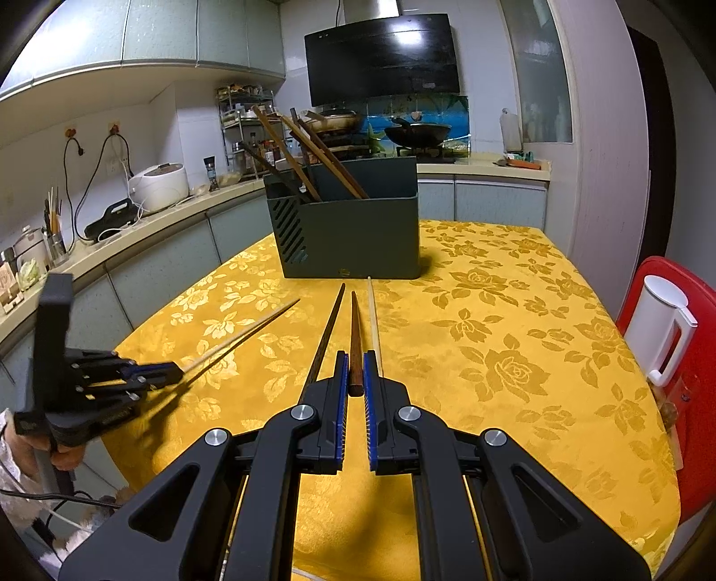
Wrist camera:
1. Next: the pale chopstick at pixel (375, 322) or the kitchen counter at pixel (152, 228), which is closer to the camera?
pale chopstick
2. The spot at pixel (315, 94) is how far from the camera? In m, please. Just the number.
1.280
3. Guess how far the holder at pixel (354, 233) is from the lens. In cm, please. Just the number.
35.9
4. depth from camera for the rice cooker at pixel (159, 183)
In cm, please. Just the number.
87.0
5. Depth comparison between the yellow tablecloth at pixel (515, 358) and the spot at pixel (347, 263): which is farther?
spot at pixel (347, 263)
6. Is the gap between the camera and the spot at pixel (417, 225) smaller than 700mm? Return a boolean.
true
